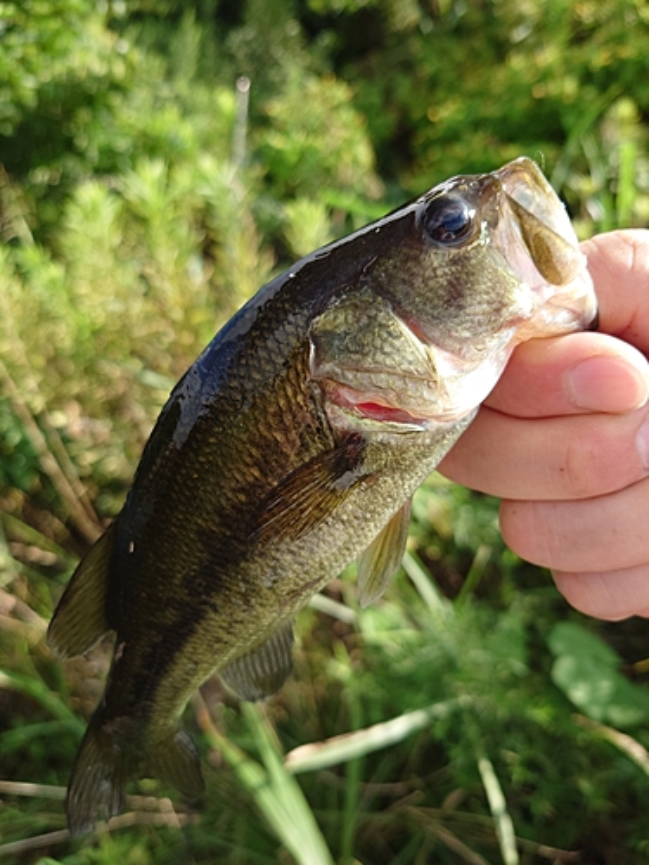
Question: Who is nearer to the camera, the spot at (x=312, y=391) or the green grass blade at pixel (x=366, y=739)?
Options: the spot at (x=312, y=391) | the green grass blade at pixel (x=366, y=739)
Answer: the spot at (x=312, y=391)

Question: The spot at (x=431, y=623) — depth?
Options: 48.4 cm | 10.4 cm | 22.4 cm
Answer: 48.4 cm

Question: Next, the distance between the spot at (x=312, y=391) and the green grass blade at pixel (x=366, y=739).
Options: 9.4 cm | 4.7 cm | 18.8 cm | 2.4 cm
Answer: 18.8 cm

